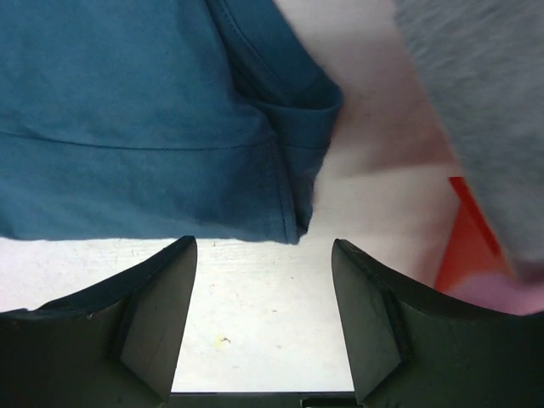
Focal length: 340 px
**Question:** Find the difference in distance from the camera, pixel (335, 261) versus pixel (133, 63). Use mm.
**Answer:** approx. 26mm

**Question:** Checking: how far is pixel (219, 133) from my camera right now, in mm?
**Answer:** approx. 132mm

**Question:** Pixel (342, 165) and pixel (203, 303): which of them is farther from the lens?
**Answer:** pixel (203, 303)

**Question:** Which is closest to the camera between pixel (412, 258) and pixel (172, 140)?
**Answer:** pixel (172, 140)

